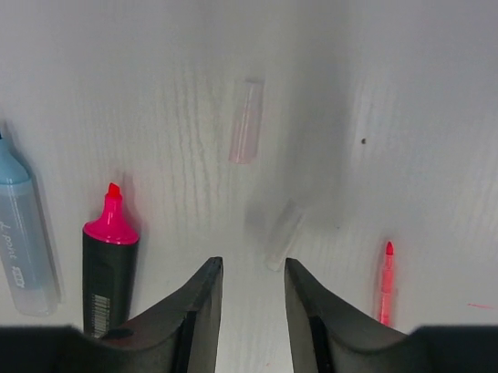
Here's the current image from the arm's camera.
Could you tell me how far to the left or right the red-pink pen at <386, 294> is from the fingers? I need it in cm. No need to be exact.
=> 7 centimetres right
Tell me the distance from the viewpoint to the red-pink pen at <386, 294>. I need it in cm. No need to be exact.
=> 18 centimetres
